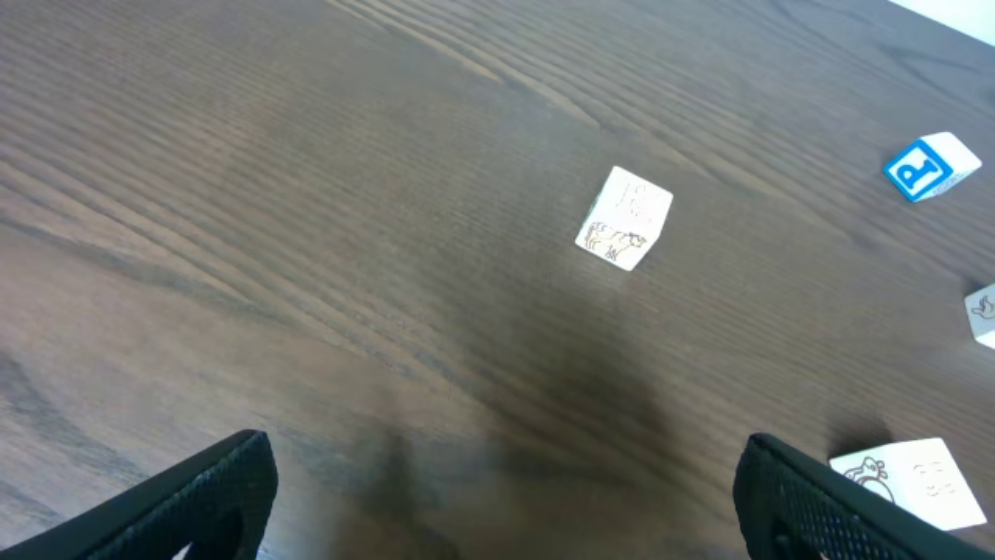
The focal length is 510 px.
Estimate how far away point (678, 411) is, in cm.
21.0
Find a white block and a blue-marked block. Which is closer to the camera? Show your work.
White block: pixel (625, 218), depth ≈ 21.7 cm
Blue-marked block: pixel (930, 164), depth ≈ 30.3 cm
Depths: 21.7 < 30.3
Answer: white block
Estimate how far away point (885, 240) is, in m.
0.295
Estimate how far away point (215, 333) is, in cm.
18.4
